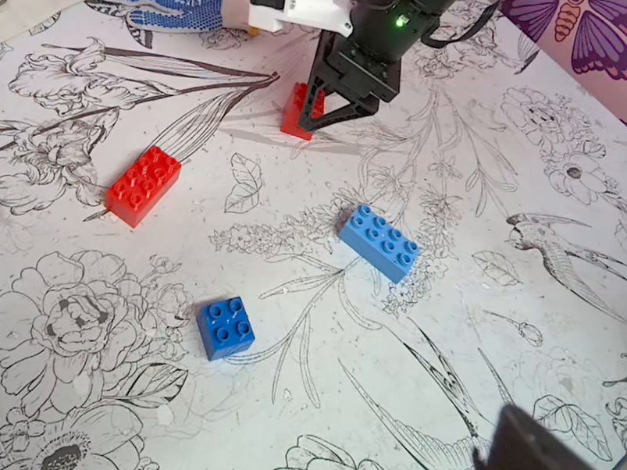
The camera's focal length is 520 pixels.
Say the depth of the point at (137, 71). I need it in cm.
49 cm.
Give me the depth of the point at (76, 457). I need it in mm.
Its depth is about 329 mm.
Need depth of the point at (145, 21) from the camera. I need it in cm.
Somewhere near 53 cm.
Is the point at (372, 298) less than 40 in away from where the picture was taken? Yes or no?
Yes.
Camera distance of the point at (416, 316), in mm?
It's roughly 475 mm from the lens.
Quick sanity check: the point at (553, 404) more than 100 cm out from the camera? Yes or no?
No.
